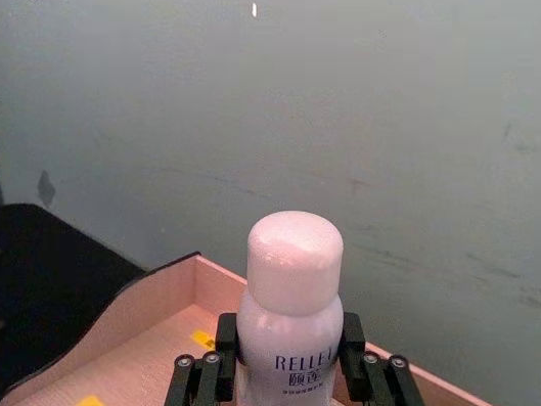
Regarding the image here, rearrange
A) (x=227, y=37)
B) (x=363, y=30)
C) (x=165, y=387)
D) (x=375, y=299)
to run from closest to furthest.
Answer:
(x=165, y=387) → (x=363, y=30) → (x=375, y=299) → (x=227, y=37)

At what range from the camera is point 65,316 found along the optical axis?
1.637 ft

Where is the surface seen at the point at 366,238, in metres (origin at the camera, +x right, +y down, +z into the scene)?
(0.089, 0.033, 0.375)

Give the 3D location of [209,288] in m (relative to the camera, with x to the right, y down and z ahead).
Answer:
(-0.058, 0.082, 0.384)

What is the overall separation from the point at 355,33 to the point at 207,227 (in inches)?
11.29

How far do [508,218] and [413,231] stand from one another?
7.4 centimetres

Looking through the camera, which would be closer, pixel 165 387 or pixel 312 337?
pixel 312 337

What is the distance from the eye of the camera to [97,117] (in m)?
0.59

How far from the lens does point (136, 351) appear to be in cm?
33.7

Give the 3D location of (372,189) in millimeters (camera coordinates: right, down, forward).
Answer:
(91, -12, 359)

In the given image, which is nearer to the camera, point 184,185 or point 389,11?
point 389,11

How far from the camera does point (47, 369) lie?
0.29 metres

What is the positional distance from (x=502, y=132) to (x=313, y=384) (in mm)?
237

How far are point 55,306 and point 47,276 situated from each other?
0.08 meters

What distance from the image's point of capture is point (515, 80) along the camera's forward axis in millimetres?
274

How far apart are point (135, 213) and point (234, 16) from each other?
32.4 cm

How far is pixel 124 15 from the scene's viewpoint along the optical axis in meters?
0.50

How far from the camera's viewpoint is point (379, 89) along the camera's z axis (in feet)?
1.09

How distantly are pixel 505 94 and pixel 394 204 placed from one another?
0.390 ft

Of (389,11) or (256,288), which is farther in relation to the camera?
(389,11)

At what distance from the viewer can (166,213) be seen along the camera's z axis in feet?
1.80

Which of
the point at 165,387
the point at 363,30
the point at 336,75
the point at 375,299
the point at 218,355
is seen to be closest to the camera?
the point at 218,355

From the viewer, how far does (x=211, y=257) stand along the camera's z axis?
20.28 inches
